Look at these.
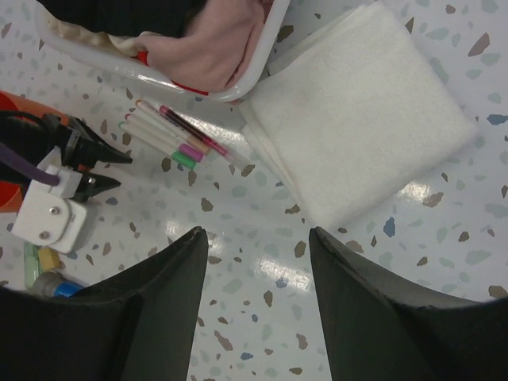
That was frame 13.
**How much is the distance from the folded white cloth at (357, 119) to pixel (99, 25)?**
Roughly 28.6 cm.

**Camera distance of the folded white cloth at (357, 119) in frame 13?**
Roughly 32.1 cm.

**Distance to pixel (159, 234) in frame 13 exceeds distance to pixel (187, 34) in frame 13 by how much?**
Roughly 16.5 cm.

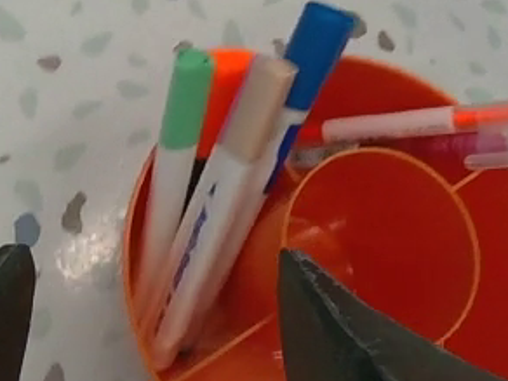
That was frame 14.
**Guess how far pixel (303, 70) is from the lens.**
Roughly 20.3 cm.

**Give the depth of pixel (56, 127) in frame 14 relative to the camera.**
Roughly 31.0 cm.

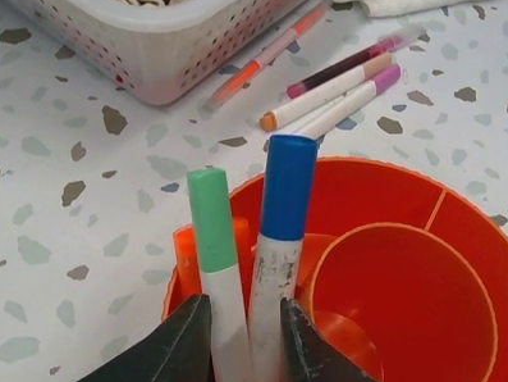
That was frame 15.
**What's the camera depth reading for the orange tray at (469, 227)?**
Roughly 20.8 cm.

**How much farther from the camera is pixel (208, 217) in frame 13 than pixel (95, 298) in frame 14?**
9.9 cm.

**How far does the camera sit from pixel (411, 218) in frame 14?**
Roughly 23.6 cm.

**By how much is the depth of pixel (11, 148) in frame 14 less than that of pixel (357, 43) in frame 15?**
9.8 cm.

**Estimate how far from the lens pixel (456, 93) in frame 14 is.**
Roughly 36.8 cm.

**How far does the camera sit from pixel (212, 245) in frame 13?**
Roughly 39.4 cm.

